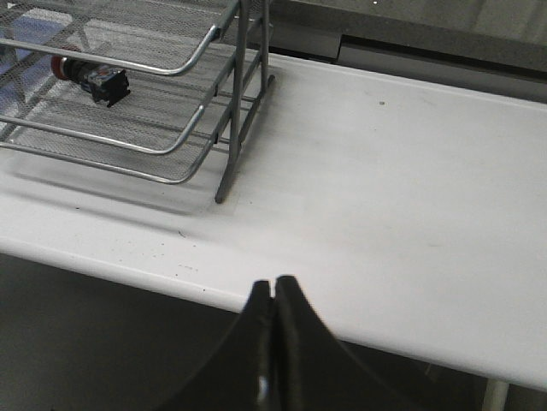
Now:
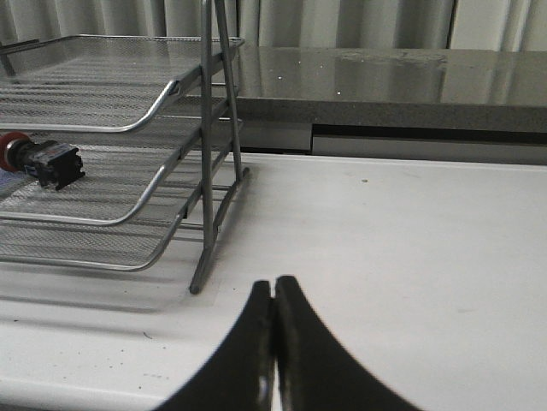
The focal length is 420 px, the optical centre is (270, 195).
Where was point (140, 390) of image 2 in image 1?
[176, 277]
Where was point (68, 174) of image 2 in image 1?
[117, 93]
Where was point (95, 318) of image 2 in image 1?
[140, 213]
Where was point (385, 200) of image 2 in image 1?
[396, 128]
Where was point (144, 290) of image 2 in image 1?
[177, 194]
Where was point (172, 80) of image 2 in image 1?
[214, 26]
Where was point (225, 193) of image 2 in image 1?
[250, 104]
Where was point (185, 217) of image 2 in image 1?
[216, 141]
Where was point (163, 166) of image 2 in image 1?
[201, 106]
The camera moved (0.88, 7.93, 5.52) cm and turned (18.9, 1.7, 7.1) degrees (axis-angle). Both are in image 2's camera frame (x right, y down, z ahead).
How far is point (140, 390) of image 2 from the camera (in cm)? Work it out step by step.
In image 1: (176, 277)
Lens distortion: small
With the camera's turn undone = (176, 277) rotated by (-18.9, -1.7, -7.1) degrees = (171, 452)
Disparity in y = 452 − 390 = 62 px
Pixels from centre = 452 − 195 = 257 px
Depth = (focal length × move down − pixels from centre × move ahead) / disparity = (420 × 7.93 − 257 × 5.52) / 62 = (3330.6 − 1418.64) / 62 = 1911.96 / 62 = 30.8 cm
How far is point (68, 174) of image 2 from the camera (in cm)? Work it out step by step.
In image 1: (117, 93)
Lens distortion: small
With the camera's turn undone = (117, 93) rotated by (-18.9, -1.7, -7.1) degrees = (103, 253)
Disparity in y = 253 − 174 = 79 px
Pixels from centre = 253 − 195 = 58 px
Depth = (focal length × move down − pixels from centre × move ahead) / disparity = (420 × 7.93 − 58 × 5.52) / 79 = (3330.6 − 320.16) / 79 = 3010.44 / 79 = 38.1 cm
